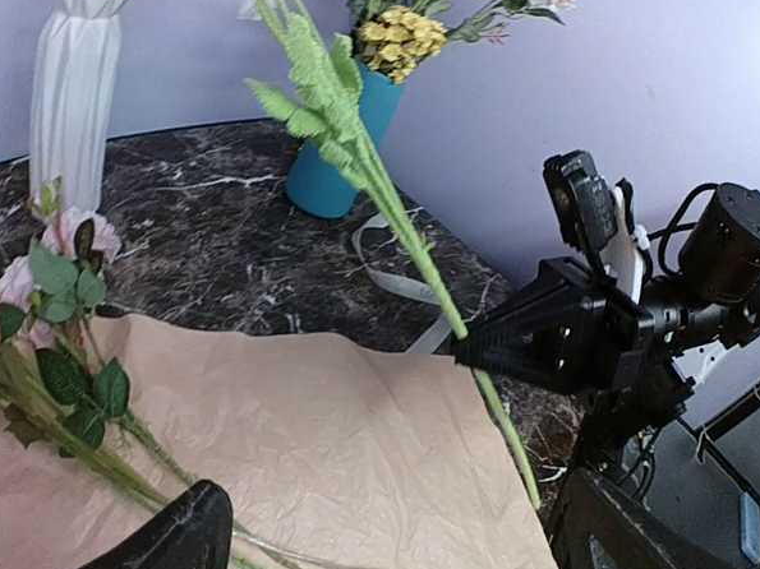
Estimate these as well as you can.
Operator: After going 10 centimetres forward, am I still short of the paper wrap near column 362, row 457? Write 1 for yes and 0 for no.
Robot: 1
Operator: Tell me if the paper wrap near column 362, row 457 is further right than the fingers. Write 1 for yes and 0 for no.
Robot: 0
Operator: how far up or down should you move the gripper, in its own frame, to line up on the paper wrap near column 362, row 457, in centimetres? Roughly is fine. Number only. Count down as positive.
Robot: 20
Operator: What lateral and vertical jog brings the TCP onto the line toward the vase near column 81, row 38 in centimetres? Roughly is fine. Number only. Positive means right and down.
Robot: [-25, -15]
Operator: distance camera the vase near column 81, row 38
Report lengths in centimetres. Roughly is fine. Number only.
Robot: 25
